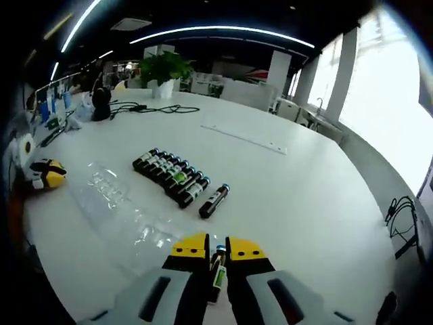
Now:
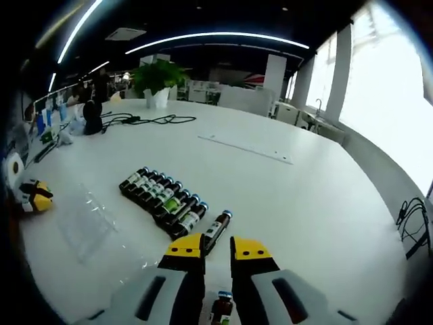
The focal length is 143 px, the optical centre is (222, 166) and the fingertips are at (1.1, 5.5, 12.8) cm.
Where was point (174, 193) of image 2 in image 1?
[181, 169]
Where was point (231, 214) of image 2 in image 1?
[228, 188]
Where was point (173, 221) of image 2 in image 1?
[181, 190]
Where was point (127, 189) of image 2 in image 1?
[140, 165]
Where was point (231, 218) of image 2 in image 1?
[229, 191]
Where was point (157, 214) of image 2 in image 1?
[167, 185]
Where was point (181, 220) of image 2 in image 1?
[188, 189]
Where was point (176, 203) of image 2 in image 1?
[183, 176]
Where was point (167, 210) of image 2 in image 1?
[176, 182]
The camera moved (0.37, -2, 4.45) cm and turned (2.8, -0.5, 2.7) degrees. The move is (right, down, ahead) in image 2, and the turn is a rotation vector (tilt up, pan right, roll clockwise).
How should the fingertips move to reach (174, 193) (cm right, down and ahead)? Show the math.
Same point in image 1: (181, 169)
Lens distortion: too large to triangulate
Depth by eye ~ 20.9 cm
Right of the camera ~ -7.4 cm
Down from the camera ~ 4.2 cm
From the fingertips = (right, down, depth) - fingertips = (-7.4, 4.2, 20.9) - (1.1, 5.5, 12.8) = (-8.5, -1.3, 8.1) cm
If I closed now, would that point be between the fingertips? no
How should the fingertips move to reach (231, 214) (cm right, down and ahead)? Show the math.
Same point in image 1: (228, 188)
Lens distortion: too large to triangulate
Depth by eye ~ 19.1 cm
Right of the camera ~ 1.2 cm
Down from the camera ~ 6.7 cm
From the fingertips = (right, down, depth) - fingertips = (1.2, 6.7, 19.1) - (1.1, 5.5, 12.8) = (0.1, 1.2, 6.3) cm
If I closed now, would that point be between the fingertips? no
